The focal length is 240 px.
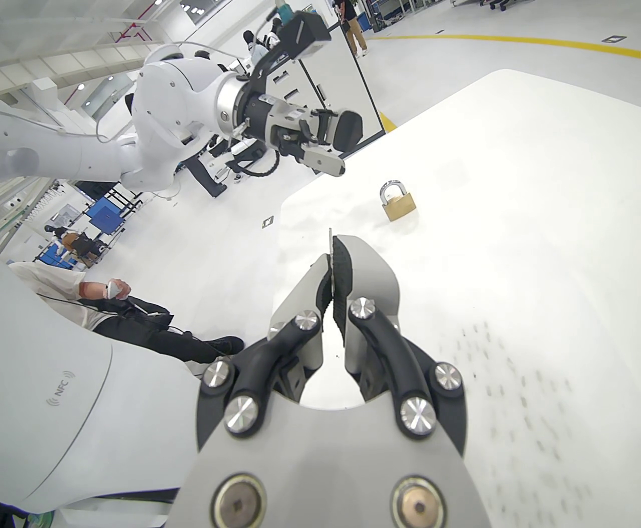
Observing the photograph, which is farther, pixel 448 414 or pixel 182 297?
pixel 182 297

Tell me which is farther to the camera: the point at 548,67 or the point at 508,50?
the point at 508,50

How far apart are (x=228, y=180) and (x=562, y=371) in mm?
4133

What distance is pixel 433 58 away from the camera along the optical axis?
239.7cm

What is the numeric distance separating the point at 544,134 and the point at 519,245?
201 mm

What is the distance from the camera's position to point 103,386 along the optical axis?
0.938ft

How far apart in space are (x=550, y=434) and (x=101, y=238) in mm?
5968

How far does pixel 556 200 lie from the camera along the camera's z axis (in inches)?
9.78

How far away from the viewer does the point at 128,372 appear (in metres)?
0.325

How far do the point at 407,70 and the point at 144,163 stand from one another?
3.149 metres

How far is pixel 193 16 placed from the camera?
13.389ft

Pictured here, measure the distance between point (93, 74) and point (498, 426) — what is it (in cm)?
662.7

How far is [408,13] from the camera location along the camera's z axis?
3.993m

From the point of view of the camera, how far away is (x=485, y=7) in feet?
8.787

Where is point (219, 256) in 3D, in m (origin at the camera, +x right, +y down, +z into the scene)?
(-0.958, 0.023, 2.312)

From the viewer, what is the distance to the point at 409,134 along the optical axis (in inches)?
19.94

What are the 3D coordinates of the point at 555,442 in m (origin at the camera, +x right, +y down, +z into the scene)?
(0.162, 0.129, 0.144)

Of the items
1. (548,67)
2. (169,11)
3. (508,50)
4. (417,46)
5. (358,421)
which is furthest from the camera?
(169,11)

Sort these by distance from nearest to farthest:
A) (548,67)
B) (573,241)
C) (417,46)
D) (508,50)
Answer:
(573,241) < (548,67) < (508,50) < (417,46)

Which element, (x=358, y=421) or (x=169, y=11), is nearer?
(x=358, y=421)

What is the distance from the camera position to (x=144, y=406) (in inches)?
12.44

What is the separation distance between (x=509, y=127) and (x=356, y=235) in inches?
11.56

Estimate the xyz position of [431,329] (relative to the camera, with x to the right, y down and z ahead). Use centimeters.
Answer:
(11.5, 7.6, 24.1)
